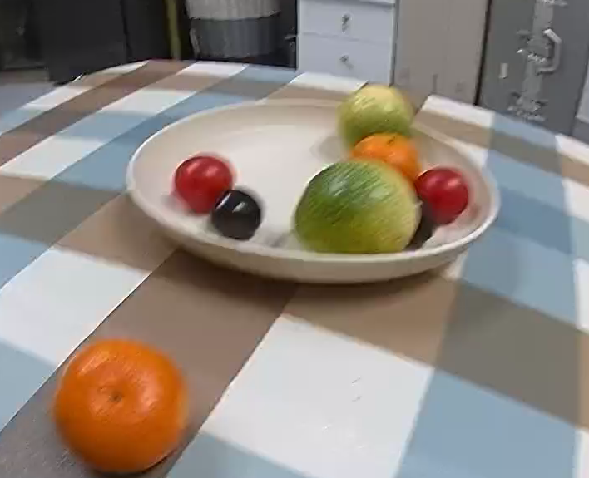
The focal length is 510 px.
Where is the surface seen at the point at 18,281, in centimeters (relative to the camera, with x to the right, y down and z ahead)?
(-13.4, 1.5, 22.6)

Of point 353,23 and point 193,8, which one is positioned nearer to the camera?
point 353,23

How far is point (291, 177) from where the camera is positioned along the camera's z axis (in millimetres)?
310

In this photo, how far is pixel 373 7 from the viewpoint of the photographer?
1.65 m

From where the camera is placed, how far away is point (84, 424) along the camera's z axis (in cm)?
12.7

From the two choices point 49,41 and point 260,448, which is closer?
point 260,448

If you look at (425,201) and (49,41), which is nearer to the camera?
(425,201)

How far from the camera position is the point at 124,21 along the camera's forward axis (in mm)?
1953

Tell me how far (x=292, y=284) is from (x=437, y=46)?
1652 mm

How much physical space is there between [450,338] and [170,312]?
0.12 meters

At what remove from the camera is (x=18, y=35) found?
7.444 ft

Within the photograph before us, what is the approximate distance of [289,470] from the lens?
0.15 metres

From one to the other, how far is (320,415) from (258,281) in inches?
3.07

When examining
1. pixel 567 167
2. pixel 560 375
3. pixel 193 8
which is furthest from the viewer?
pixel 193 8

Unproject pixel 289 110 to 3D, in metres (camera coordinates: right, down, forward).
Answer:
(-0.001, -0.092, 0.357)

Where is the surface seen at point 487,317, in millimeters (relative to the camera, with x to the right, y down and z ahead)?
(88, 31, 220)

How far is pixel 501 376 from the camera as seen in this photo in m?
0.19

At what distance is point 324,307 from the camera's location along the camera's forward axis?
0.22m

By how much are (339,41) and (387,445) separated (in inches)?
70.70

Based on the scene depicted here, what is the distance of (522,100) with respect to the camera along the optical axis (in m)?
1.57

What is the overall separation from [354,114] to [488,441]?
0.685ft

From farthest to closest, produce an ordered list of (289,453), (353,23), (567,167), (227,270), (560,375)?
(353,23)
(567,167)
(227,270)
(560,375)
(289,453)

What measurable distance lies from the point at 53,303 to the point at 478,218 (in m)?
0.21
